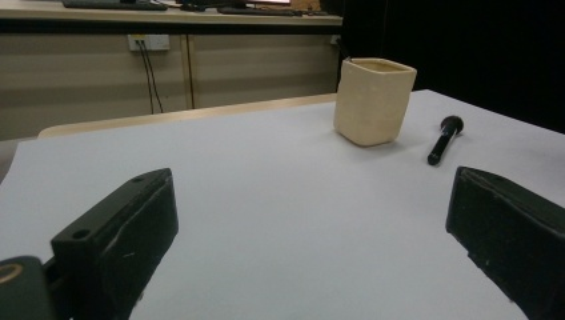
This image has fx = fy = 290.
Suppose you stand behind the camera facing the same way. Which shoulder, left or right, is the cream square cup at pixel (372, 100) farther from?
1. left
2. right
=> 1. left
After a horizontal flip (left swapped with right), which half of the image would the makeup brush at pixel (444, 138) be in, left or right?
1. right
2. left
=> 2. left
